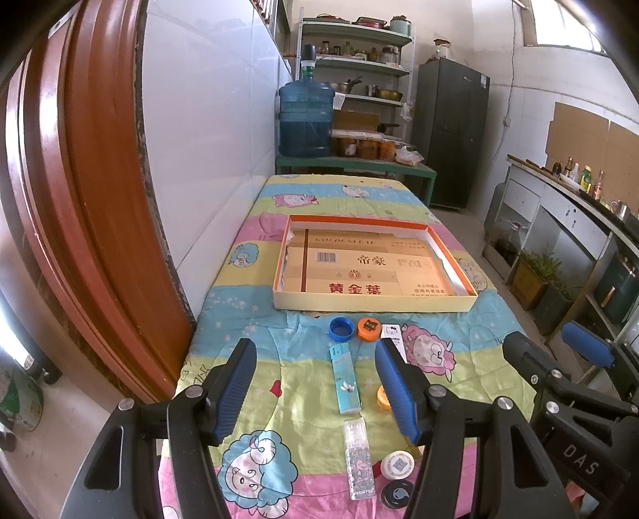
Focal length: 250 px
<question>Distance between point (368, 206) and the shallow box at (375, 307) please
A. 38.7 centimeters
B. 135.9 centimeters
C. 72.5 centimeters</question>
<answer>A.</answer>
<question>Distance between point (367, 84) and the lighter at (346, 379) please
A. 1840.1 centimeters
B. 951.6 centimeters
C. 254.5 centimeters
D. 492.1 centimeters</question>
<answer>C.</answer>
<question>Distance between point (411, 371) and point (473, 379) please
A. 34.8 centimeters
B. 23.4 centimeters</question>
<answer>B.</answer>
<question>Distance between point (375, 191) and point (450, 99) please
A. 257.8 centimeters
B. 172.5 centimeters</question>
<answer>B.</answer>
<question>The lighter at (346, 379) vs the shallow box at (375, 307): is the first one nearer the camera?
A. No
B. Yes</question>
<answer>B.</answer>
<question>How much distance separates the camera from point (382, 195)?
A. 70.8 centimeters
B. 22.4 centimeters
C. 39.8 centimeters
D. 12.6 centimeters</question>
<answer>A.</answer>
